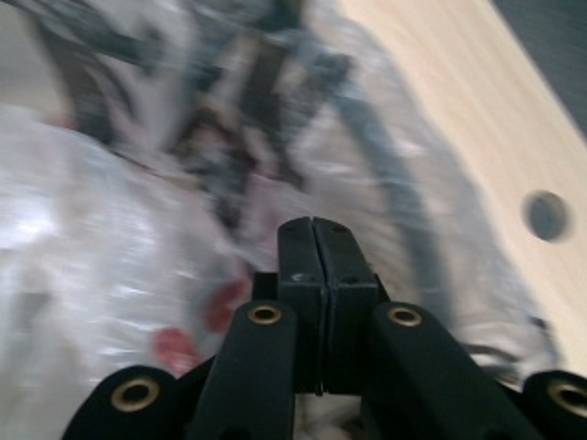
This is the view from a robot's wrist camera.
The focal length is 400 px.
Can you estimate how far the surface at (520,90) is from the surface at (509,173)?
0.09 m
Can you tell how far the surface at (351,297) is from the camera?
0.08 m
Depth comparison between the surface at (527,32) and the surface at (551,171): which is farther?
the surface at (527,32)
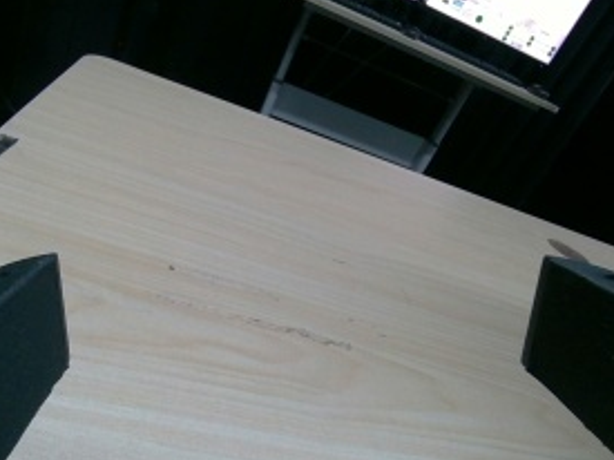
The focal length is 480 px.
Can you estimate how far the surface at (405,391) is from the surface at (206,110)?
0.33 m
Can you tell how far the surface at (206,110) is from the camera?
0.46 m
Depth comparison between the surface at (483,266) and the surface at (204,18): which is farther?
the surface at (204,18)
